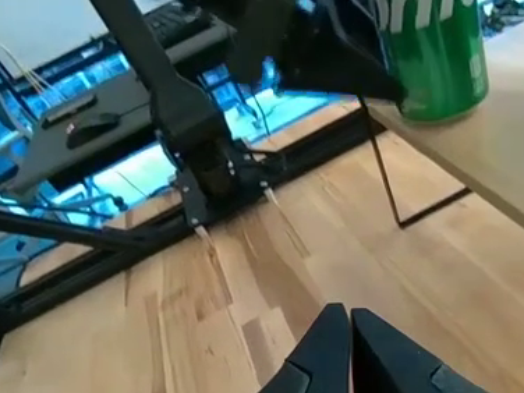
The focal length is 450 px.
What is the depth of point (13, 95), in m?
2.71
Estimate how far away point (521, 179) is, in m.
0.25
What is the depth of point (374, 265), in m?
0.46
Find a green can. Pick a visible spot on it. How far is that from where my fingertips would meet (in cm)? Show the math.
Where the fingertips would meet: at (359, 322), depth ≈ 10.9 cm
Green can: at (428, 22), depth ≈ 27.8 cm
Forward = object depth − fingertip depth = 27.8 − 10.9 = 16.9 cm
Right of the fingertips ≈ 5.9 cm
Down from the fingertips ≈ -15.6 cm
Distance = √(forward² + right² + down²) = √(16.9² + 5.9² + (-15.6)²) = 23.7 cm
